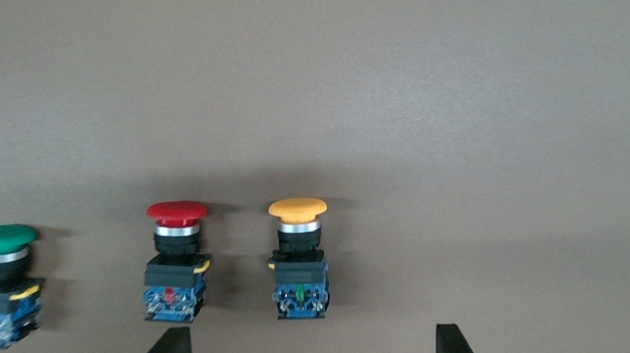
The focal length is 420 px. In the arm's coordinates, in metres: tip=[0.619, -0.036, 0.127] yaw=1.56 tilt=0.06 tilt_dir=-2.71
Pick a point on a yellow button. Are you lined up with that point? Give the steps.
Yellow button: at (299, 261)
Where the gripper would land: (328, 258)
Gap right in the picture ≈ -0.019 m
Gap up in the picture ≈ 0.001 m
Picture right, in the arm's axes = (cos(yaw), sin(yaw)) = (cos(1.56), sin(1.56)) = (0.011, 1.000)
Picture up, in the arm's axes = (-sin(yaw), cos(yaw)) = (-1.000, 0.011)
Move = gap right × picture right + gap up × picture up = -0.019 × (0.011, 1.000) + 0.001 × (-1.000, 0.011) = (-0.001, -0.019) m
Target = tip + move = (0.619, -0.036) + (-0.001, -0.019) = (0.618, -0.055) m
Length of the move = √((-0.001)² + (-0.019)²) = 0.019 m
Lined up (within 0.02 m)? 0.019 < 0.02, so yes
